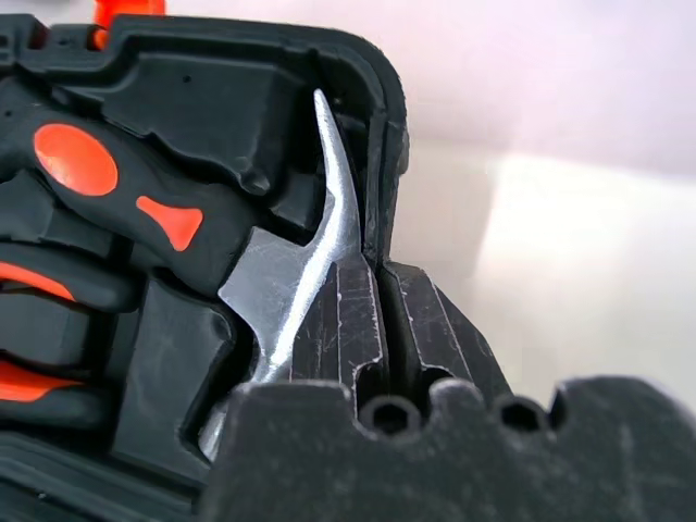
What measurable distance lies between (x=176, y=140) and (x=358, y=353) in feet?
0.300

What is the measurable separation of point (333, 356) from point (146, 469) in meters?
0.088

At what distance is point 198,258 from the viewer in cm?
11.7

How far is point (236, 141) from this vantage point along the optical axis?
119 mm

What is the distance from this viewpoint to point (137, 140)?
12.7cm

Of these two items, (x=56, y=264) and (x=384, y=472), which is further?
(x=56, y=264)

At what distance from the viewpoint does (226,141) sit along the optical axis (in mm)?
120

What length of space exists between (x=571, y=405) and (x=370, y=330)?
0.029 metres

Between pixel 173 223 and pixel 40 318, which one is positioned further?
pixel 40 318

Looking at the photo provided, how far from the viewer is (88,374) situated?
13.7 centimetres

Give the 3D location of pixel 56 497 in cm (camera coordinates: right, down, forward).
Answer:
(-8.1, 6.8, 12.0)

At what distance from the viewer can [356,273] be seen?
87 millimetres

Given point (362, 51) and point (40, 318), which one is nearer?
point (362, 51)

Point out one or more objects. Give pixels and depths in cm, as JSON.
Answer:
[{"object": "hammer", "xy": [293, 272], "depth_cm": 11.5}]

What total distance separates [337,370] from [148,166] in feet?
0.301

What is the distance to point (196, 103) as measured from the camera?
12.3 cm

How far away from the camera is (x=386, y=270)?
9.8cm

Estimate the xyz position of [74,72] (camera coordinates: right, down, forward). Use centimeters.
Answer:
(-8.0, -5.5, 12.6)
